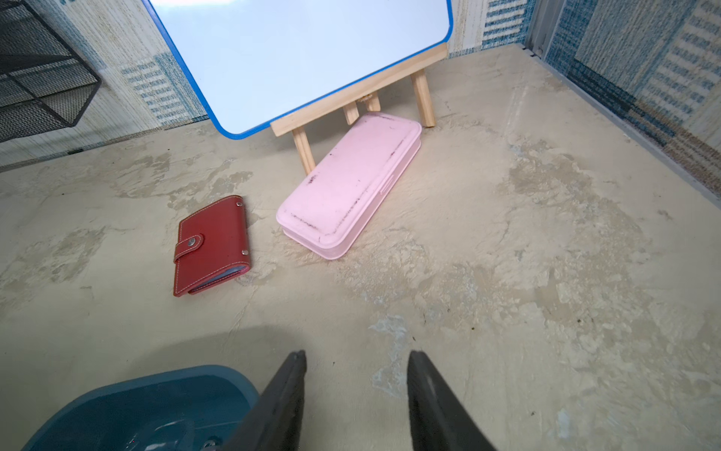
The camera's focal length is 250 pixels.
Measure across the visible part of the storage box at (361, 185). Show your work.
Physical size ≈ 8.9 cm
Edge pixels: (324, 158), (382, 200)
Size in the image = √((382 - 324)² + (200 - 158)²) = 72 px
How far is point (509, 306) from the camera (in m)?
0.214
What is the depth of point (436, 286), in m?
0.234
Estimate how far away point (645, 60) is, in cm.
32.8
